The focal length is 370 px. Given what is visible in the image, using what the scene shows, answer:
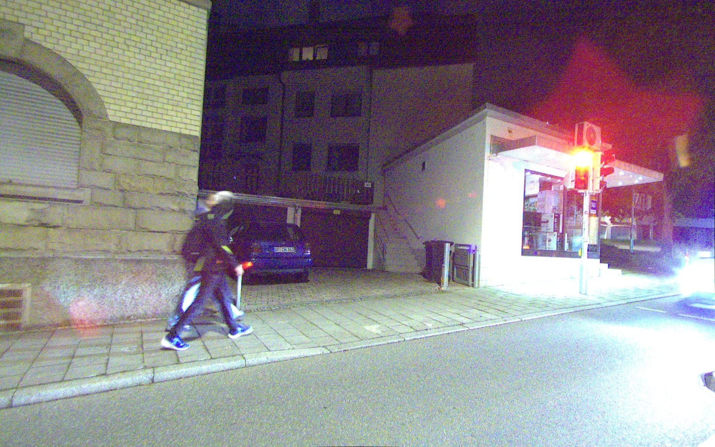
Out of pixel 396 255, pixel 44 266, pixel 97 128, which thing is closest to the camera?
pixel 44 266

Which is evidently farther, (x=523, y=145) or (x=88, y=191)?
(x=523, y=145)

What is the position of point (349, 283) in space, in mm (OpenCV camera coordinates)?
(-243, 1284, 8587)

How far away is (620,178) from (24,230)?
47.5 ft

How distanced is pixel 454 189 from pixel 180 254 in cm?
781

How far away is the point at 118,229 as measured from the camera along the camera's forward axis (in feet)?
16.9

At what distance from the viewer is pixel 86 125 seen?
16.3 feet

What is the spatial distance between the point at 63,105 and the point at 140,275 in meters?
2.46

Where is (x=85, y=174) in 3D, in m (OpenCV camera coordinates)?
(-3.70, -0.66, 4.94)

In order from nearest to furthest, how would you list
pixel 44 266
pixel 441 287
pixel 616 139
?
pixel 44 266, pixel 441 287, pixel 616 139

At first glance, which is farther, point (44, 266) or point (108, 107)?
point (108, 107)

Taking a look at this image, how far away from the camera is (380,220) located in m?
15.4

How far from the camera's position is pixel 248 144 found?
1938 cm

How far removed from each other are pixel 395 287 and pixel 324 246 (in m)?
5.53

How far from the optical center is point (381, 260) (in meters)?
12.3

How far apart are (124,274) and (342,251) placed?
28.7 ft

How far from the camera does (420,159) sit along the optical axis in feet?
41.6

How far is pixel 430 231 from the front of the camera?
11.6 m

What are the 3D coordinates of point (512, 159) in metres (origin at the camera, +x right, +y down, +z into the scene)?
(3.97, -1.65, 9.54)

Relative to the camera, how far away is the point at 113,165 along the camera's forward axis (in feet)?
16.8

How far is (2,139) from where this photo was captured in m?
4.70

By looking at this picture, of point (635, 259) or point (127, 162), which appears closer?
point (127, 162)

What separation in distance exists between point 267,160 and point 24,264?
15.0 m
